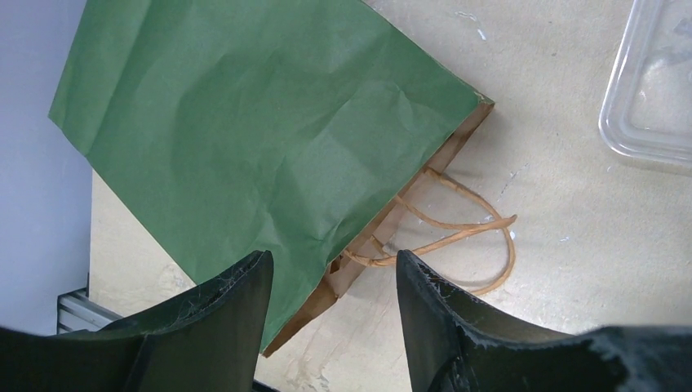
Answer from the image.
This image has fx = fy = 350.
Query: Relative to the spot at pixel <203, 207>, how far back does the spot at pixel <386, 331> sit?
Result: 3.7 inches
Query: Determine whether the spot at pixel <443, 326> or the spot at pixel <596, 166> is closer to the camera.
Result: the spot at pixel <443, 326>
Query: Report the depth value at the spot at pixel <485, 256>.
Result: 11.3 inches
